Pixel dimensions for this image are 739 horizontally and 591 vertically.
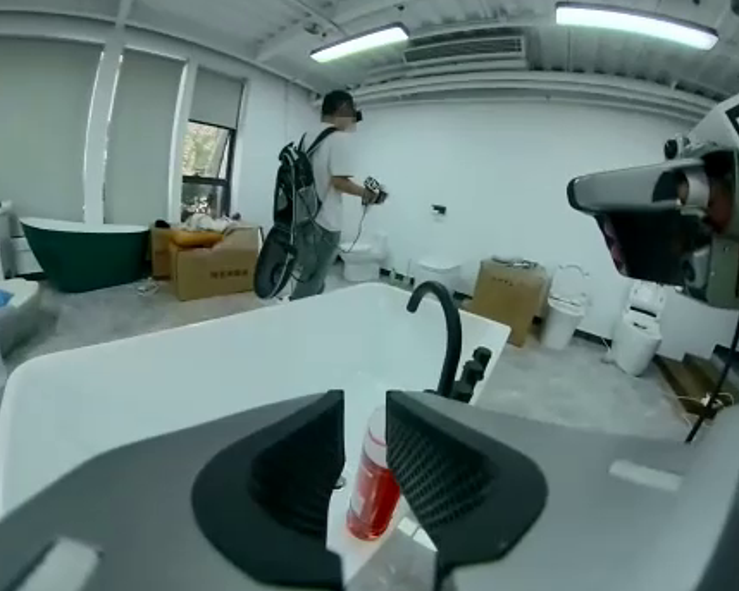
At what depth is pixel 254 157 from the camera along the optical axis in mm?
3097

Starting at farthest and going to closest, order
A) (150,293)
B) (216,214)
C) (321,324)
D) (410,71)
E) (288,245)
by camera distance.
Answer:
(216,214), (410,71), (150,293), (288,245), (321,324)

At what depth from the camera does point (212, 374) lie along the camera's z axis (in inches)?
26.83

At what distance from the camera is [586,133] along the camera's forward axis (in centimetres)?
197.8

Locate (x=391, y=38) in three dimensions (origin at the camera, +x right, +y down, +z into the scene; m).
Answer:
(0.214, -2.262, 1.672)

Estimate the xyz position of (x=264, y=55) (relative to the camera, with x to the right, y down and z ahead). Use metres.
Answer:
(-1.244, -2.815, 2.205)

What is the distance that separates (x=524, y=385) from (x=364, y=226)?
2.910 metres

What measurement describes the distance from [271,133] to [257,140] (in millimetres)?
249

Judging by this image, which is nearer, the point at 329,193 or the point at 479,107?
the point at 329,193

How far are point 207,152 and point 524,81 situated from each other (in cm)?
383.4

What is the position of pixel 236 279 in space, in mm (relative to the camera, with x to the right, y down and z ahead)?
(-1225, -130, 2236)

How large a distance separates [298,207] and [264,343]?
0.792 m

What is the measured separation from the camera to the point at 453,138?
110.03 inches

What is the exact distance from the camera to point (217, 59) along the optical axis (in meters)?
2.141

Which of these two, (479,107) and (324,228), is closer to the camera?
(324,228)

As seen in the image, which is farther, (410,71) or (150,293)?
(410,71)

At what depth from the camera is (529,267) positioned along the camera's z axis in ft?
7.466

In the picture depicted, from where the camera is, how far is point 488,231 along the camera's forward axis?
2.837 metres

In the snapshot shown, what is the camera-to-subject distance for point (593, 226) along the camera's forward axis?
2.181 meters

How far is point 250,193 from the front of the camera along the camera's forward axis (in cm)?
325.6

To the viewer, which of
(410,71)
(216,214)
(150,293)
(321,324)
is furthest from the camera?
(216,214)

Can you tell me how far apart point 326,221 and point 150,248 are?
6.846 feet

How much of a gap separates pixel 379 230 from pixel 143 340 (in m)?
3.343
